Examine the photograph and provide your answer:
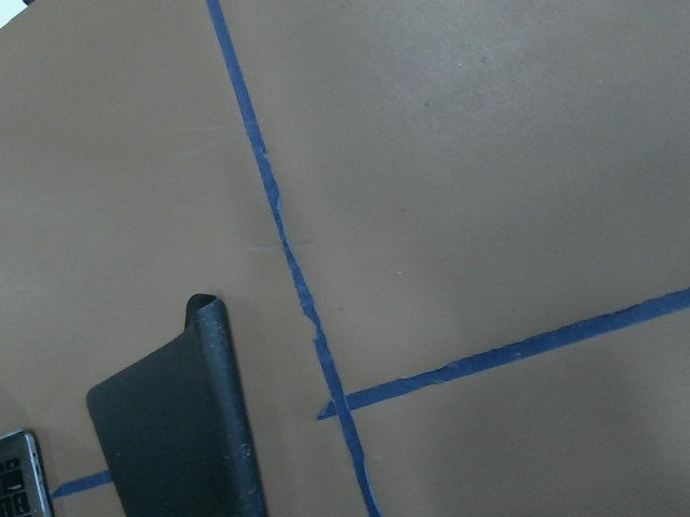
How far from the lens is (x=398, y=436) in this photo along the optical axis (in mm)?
309

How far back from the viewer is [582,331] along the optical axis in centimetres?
27.5

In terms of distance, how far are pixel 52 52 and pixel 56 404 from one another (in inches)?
11.72

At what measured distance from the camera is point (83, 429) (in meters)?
0.40

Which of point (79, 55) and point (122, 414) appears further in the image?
point (79, 55)

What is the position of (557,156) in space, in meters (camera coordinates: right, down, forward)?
(0.120, -0.057, 0.282)

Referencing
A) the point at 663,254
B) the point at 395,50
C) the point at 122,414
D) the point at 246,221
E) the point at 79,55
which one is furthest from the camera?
the point at 79,55

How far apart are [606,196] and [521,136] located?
58mm

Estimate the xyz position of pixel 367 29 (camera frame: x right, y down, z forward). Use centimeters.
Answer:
(1.4, -14.8, 32.5)

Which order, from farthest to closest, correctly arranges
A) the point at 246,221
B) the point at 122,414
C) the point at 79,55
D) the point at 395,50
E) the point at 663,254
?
the point at 79,55 > the point at 122,414 > the point at 246,221 > the point at 395,50 > the point at 663,254

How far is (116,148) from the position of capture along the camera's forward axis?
1.300 feet

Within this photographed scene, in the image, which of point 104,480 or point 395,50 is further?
point 104,480

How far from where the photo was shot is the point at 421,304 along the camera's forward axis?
30.7cm

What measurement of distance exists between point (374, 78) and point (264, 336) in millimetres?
187

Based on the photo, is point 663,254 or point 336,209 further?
point 336,209

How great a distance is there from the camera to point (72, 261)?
0.41 m

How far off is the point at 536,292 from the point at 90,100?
372 millimetres

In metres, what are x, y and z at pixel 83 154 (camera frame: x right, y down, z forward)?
(-0.215, -0.084, 0.408)

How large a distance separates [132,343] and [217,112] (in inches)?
7.36

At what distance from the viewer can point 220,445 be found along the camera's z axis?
33.3 centimetres

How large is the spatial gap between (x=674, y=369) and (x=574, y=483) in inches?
3.20

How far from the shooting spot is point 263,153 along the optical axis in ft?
1.15

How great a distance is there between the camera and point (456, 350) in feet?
0.98
